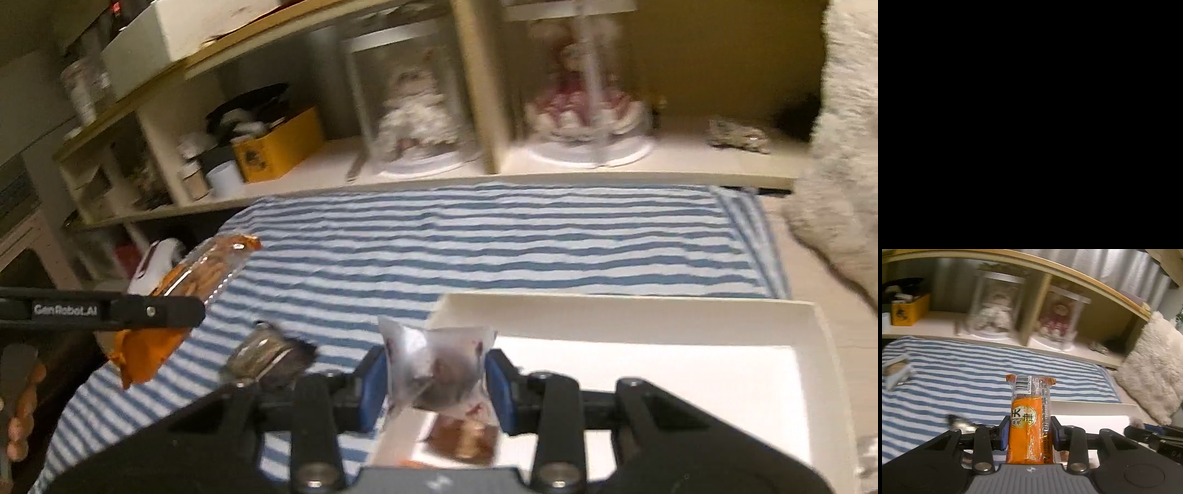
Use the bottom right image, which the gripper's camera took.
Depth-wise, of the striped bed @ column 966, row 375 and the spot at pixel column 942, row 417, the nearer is the spot at pixel column 942, row 417.
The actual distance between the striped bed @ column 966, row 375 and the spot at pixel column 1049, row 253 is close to 25.2 inches.
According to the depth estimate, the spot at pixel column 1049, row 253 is 23.3 inches from the camera.
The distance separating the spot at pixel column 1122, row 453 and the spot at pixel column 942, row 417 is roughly 11.6 inches.
